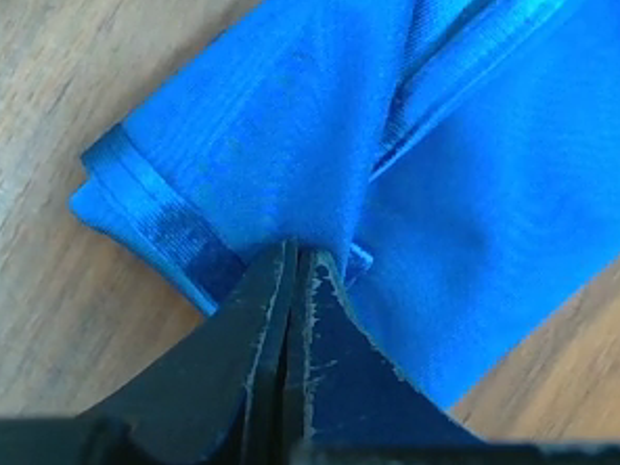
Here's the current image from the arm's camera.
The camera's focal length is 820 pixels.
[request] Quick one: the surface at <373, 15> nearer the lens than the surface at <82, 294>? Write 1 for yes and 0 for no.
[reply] 1
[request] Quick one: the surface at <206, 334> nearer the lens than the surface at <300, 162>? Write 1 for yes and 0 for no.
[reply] 1
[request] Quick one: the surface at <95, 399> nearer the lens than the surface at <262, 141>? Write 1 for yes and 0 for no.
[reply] 0
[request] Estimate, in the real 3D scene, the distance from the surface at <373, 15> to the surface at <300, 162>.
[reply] They're about 1.1 inches apart.
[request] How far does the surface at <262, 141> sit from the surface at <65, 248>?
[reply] Just about 1.7 inches.
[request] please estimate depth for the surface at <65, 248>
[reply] 6.1 inches.
